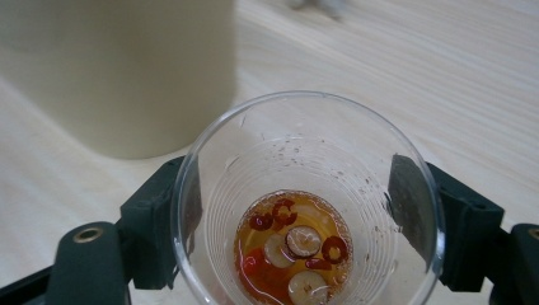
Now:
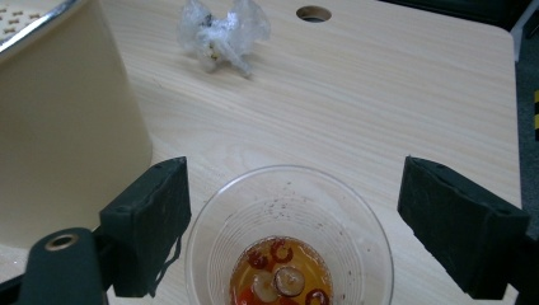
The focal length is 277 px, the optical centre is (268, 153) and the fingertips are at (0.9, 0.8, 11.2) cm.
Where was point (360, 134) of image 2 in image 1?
[463, 92]
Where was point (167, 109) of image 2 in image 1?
[249, 41]
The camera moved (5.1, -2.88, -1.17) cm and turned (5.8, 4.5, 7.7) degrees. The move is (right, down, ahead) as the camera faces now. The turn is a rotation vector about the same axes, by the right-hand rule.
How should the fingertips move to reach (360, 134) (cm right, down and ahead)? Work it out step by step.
Match in image 1: (463, 92)
Lens distortion: small
Without the rotation = (463, 92) rotated by (-5.8, -4.5, -7.7) degrees = (421, 101)
Disparity in x = 421 - 360 = 61 px
Pixels from centre = 421 - 268 = 153 px
Depth = (focal length * move right - pixels from centre * move ahead) / disparity = (277 * 5.1 - 153 * (-1.17)) / 61 = (1412.7 - (-179.01)) / 61 = 1591.71 / 61 = 26.1 cm
Right of the camera = (x - centre x) * depth / focal length = (360 - 268) * 26.1 / 277 = 8.7 cm
Down from the camera = (y - centre y) * depth / focal length = (134 - 153) * 26.1 / 277 = -1.8 cm
Offset = (right, down, depth) - fingertips = (8.7, -1.8, 26.1) - (0.9, 0.8, 11.2) = (7.8, -2.6, 14.9) cm
Between the fingers? no
